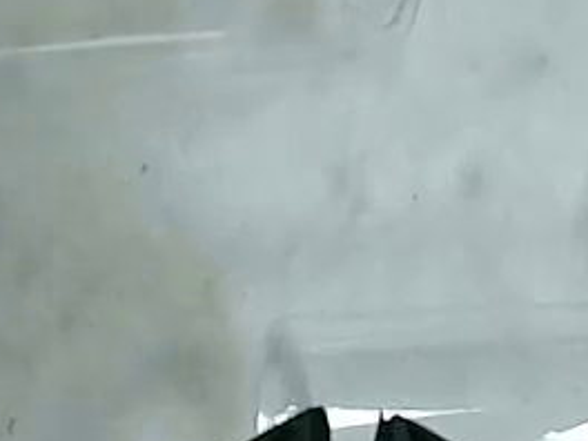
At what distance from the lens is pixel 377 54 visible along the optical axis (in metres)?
0.205

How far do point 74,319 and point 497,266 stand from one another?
0.084 meters

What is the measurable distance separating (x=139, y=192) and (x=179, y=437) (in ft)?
0.150

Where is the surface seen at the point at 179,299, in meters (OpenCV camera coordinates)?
(-0.021, 0.015, 0.190)

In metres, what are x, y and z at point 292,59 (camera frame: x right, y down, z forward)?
(0.000, -0.031, 0.200)

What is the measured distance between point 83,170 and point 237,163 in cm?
2.8

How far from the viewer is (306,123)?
20.0 centimetres

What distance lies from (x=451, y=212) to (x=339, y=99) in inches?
1.25

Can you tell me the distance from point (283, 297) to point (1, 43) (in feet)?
0.217

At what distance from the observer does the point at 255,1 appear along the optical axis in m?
0.199

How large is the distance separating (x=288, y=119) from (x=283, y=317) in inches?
1.50

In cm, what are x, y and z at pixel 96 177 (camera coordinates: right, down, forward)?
(-3.5, -0.7, 18.9)

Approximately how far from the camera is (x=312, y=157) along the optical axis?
19.9 centimetres

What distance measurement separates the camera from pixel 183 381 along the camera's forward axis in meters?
0.189

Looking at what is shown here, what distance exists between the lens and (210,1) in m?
0.196

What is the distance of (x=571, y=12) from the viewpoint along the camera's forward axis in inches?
8.52

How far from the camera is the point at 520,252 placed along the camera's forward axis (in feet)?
0.679

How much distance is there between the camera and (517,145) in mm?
210
